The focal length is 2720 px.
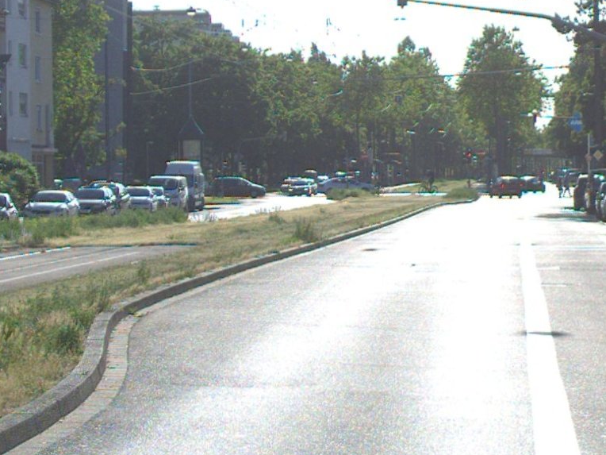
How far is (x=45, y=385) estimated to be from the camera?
57.6 feet

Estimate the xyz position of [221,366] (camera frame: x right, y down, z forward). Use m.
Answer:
(-0.64, 1.08, 21.25)

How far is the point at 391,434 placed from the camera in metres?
16.4

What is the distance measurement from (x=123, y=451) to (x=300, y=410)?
110 inches

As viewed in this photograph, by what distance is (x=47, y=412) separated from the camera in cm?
1598

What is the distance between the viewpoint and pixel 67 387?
58.1 ft

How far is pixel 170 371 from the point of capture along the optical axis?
20789 mm

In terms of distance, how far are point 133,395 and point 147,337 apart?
21.5 ft

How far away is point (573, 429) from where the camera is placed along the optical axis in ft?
56.2

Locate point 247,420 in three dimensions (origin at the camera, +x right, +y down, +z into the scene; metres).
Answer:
(-0.34, 1.19, 16.92)

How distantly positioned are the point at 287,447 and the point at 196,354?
7337mm

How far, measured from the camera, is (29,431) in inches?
582

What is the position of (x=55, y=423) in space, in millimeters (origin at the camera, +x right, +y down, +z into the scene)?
(-1408, 1106, 15483)

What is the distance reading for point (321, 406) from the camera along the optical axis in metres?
18.0

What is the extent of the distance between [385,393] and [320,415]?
1.73 meters

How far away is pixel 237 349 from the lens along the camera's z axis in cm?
2328
